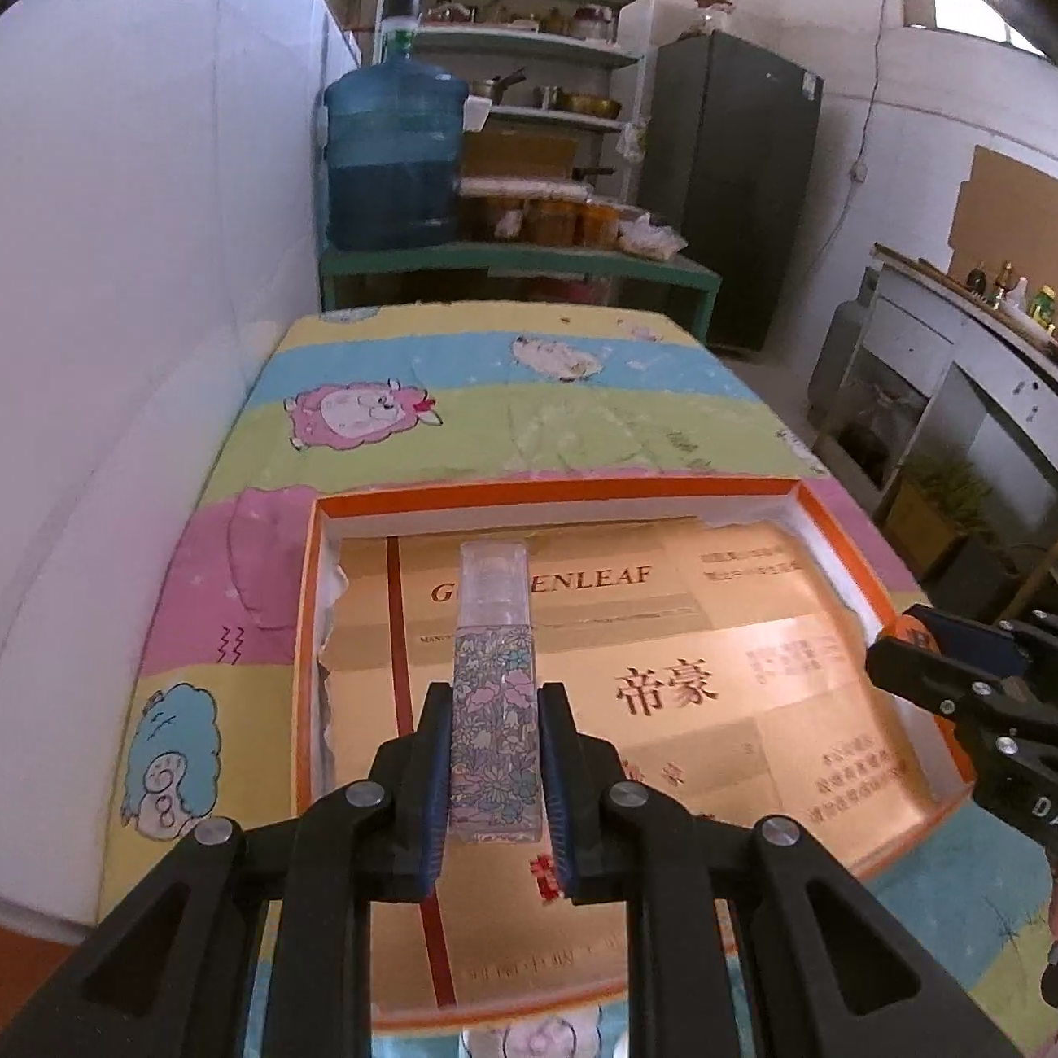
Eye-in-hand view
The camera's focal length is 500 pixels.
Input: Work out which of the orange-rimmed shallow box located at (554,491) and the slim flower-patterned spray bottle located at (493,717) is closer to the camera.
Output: The slim flower-patterned spray bottle
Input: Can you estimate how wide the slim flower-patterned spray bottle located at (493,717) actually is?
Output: About 1.9 centimetres
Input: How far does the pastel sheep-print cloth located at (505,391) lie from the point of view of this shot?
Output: About 39.4 centimetres
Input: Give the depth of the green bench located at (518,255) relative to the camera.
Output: About 80.2 centimetres
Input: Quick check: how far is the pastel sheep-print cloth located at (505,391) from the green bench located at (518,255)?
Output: About 60.0 centimetres
